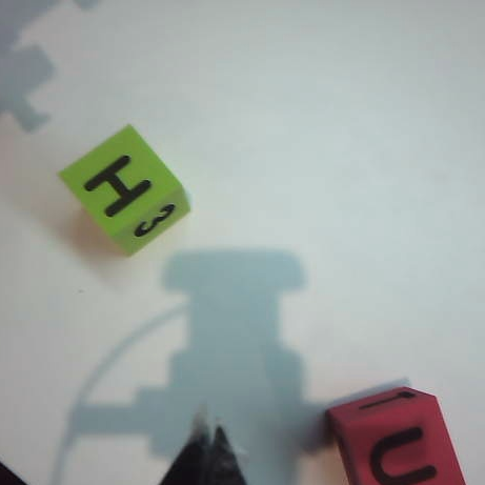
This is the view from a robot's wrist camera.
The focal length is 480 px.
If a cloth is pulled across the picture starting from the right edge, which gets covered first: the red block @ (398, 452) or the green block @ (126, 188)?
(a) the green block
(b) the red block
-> b
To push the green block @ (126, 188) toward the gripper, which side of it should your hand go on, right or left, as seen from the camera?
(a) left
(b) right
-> a
